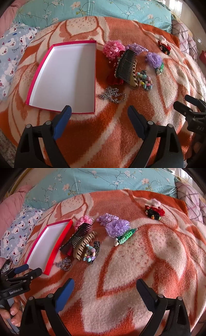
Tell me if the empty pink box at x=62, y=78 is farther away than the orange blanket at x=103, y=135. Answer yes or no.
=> yes
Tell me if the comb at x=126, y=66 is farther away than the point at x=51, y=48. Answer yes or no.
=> no
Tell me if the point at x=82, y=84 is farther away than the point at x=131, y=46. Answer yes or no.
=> no
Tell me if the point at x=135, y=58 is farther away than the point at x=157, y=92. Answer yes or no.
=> yes
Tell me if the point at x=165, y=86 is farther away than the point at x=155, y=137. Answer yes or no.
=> yes
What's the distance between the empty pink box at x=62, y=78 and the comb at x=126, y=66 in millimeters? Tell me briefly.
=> Looks like 206 mm.
